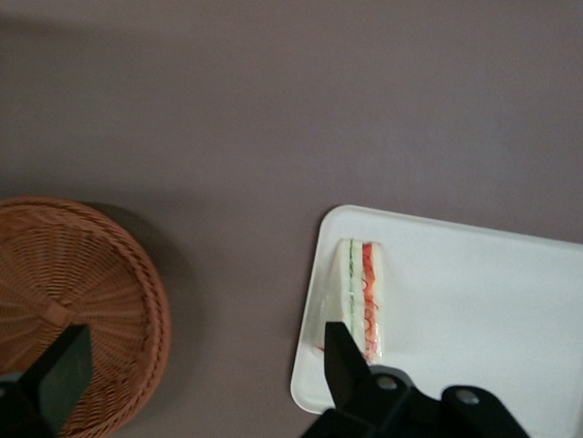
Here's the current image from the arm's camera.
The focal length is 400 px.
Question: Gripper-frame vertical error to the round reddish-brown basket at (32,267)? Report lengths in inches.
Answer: 3 inches down

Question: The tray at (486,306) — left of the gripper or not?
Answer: no

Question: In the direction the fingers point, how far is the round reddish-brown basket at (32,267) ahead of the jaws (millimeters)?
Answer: approximately 311 millimeters

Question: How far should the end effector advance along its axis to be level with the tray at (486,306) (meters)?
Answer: approximately 0.31 meters

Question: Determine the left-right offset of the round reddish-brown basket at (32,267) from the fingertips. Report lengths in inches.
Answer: 10 inches left

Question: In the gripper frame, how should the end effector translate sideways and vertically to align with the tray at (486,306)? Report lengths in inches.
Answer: 12 inches right, 5 inches down

